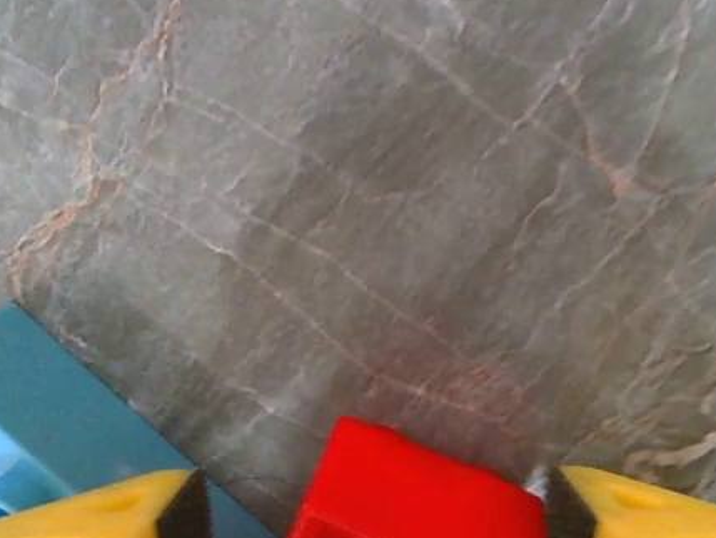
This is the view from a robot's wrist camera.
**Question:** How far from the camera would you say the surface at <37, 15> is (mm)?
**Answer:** about 87 millimetres

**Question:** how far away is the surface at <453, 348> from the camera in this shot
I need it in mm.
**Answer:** about 92 millimetres

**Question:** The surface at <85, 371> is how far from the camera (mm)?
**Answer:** about 107 millimetres

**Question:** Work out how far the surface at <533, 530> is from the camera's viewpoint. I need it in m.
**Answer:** about 0.086 metres

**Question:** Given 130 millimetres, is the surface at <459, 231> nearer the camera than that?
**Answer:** yes

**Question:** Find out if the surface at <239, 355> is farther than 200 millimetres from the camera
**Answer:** no

